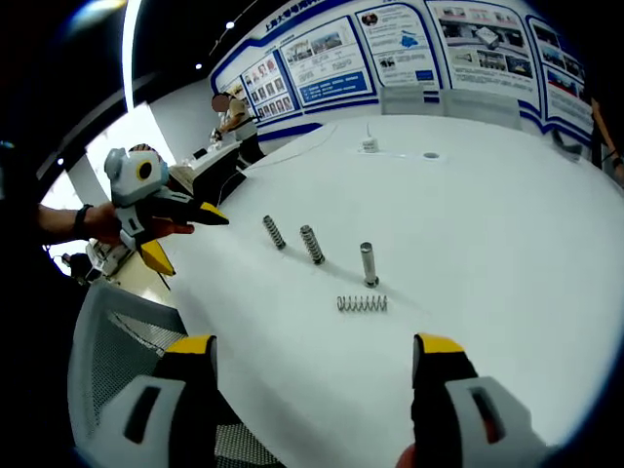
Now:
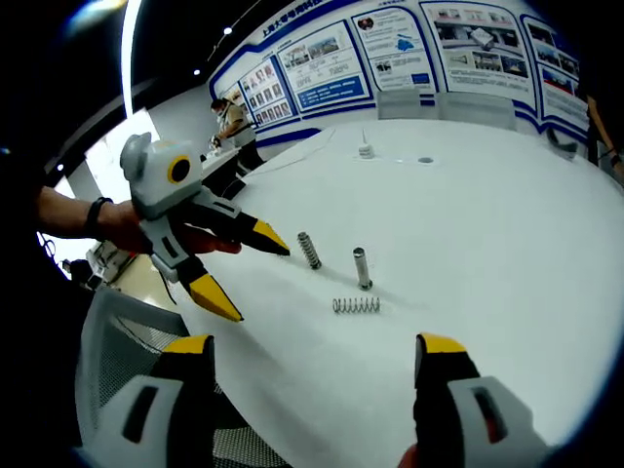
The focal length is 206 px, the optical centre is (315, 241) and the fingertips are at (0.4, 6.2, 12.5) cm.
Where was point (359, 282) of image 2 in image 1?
[365, 279]
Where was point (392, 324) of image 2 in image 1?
[398, 323]
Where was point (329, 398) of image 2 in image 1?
[329, 397]
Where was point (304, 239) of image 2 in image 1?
[307, 232]
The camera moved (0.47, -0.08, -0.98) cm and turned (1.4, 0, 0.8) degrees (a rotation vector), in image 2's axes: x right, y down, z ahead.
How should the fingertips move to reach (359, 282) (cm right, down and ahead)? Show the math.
Same point in image 1: (365, 279)
Lens distortion: small
Corrected for the turn = (365, 279) rotated by (-1.4, 0, -0.8) degrees = (366, 284)
Shift in x = 366 - 359 = 7 px, too small to triangulate
Depth by eye ~ 23.3 cm
Right of the camera = (x - centre x) * depth / focal length = (359 - 315) * 23.3 / 206 = 5.0 cm
Down from the camera = (y - centre y) * depth / focal length = (282 - 241) * 23.3 / 206 = 4.6 cm
From the fingertips = (right, down, depth) - fingertips = (5.0, 4.6, 23.3) - (0.4, 6.2, 12.5) = (4.6, -1.6, 10.8) cm
Would closing now pinch that exact spot? no
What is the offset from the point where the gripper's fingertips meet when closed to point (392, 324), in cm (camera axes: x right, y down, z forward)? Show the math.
Same point in image 1: (398, 323)
Lens distortion: too large to triangulate
Depth by eye ~ 18.9 cm
Right of the camera ~ 7.9 cm
Down from the camera ~ 8.5 cm
From the fingertips = (right, down, depth) - fingertips = (7.9, 8.5, 18.9) - (0.4, 6.2, 12.5) = (7.5, 2.3, 6.4) cm
Would closing now pinch that exact spot? no
